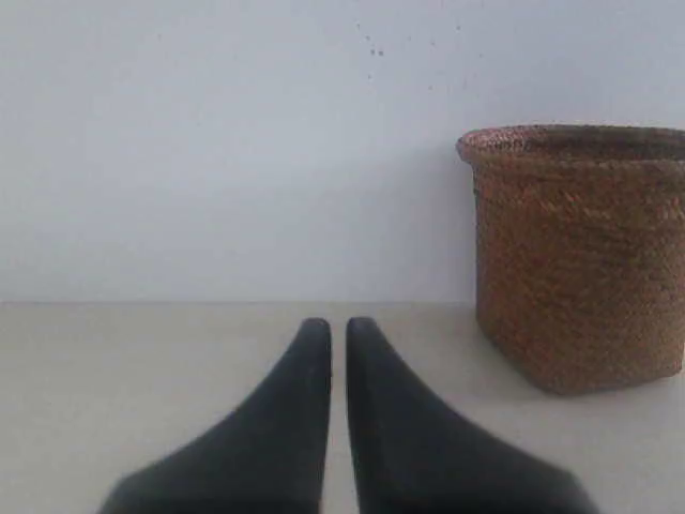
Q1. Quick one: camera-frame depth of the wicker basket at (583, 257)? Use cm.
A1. Roughly 46.9cm.

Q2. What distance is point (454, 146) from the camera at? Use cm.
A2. Its depth is about 65.5cm.

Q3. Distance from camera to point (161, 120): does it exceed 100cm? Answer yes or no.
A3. no

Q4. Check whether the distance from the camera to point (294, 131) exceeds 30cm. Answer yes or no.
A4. yes

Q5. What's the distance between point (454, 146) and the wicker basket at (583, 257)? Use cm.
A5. Straight line: 23.8cm.

